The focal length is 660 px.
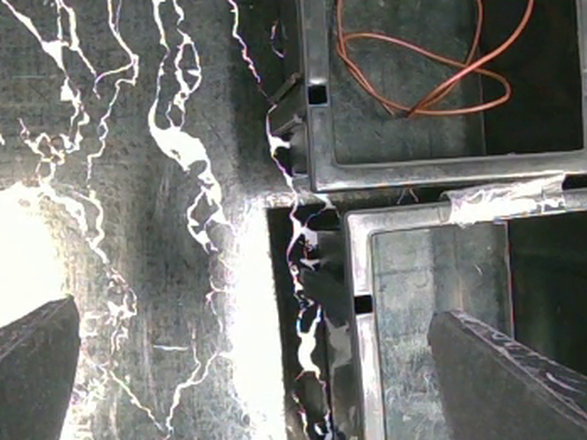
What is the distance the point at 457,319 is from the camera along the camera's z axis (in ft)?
0.451

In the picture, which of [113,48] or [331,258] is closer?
[331,258]

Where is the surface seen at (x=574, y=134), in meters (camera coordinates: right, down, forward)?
(0.111, -0.034, 0.264)

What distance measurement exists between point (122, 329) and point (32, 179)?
79mm

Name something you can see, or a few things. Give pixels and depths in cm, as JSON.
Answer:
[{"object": "black marbled tabletop", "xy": [63, 80], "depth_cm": 29.3}]

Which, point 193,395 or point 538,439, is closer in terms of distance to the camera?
point 538,439

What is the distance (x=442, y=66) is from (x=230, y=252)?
0.452 ft

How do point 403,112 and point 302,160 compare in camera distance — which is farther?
point 403,112

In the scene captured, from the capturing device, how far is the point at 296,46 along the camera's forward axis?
248 millimetres

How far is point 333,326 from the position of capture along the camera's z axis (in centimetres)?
28.3

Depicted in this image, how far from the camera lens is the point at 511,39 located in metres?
0.278

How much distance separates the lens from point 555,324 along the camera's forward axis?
305 millimetres

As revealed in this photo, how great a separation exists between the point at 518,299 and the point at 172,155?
18.5cm

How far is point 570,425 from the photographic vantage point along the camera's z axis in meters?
0.088

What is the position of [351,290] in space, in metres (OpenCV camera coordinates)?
(0.021, 0.026, 0.241)

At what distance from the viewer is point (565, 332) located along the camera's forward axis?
29.9cm

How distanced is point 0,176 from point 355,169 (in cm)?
16.0

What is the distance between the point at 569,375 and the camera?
0.104 meters
